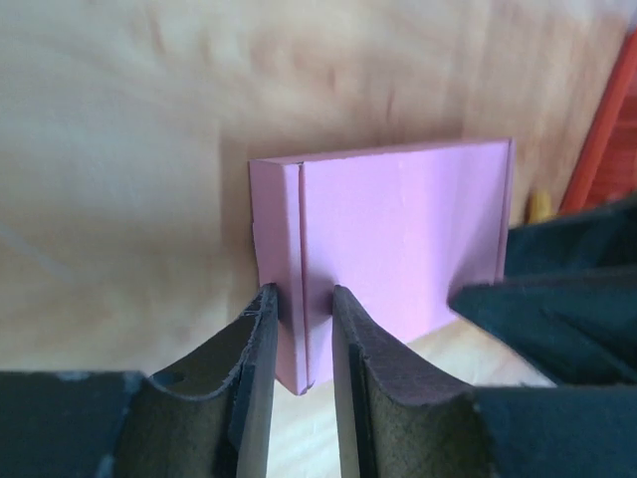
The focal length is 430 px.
How far into the scene is the spot at (76, 122), counting from the camera, in cm? A rough figure will do.

About 10 centimetres

Depth estimate for the spot at (536, 193), please. [cm] A rough figure will do.

About 35 centimetres

What distance is the spot at (185, 185) from the camera at, in cm? A rough figure will do.

About 13 centimetres

Depth of the spot at (252, 37) from the viewer, in cm? A rough figure will do.

About 14 centimetres

What's the camera's distance to the spot at (340, 312), in cm? A rough figure will do.

About 12 centimetres

How far does the spot at (188, 313) lie from the point of view of this shot, in cm? A rough figure will do.

About 14 centimetres

Straight-line distance, the spot at (185, 185) to the spot at (76, 122), in cm? A rough figure will do.

About 3 centimetres

